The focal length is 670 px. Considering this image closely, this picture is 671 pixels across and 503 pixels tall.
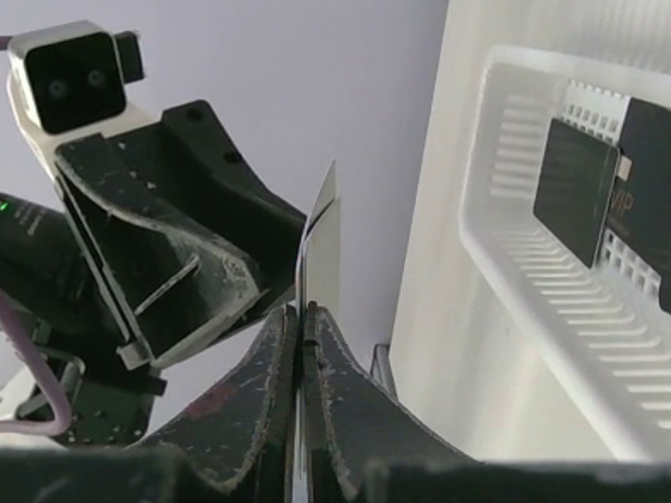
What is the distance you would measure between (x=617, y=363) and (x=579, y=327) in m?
0.03

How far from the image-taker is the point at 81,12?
65.1 cm

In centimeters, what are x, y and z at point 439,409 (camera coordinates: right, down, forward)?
(8.2, 12.6, 54.0)

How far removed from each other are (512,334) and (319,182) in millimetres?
387

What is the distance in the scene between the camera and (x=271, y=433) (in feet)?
0.27

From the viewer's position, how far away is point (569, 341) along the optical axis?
0.25 meters

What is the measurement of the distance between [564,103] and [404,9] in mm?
377

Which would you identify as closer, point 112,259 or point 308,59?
point 112,259

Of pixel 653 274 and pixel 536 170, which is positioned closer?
pixel 653 274

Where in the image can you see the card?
(320, 230)

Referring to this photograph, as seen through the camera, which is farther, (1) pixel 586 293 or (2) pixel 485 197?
(2) pixel 485 197

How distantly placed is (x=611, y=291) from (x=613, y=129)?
0.224 feet

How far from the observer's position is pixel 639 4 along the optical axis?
28.0 cm

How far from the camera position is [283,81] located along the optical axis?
692mm

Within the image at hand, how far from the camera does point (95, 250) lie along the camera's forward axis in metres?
0.27

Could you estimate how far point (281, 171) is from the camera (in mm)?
735

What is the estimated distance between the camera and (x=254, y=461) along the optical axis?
0.226 ft

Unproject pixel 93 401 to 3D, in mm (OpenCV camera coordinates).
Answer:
(-134, 83, 369)
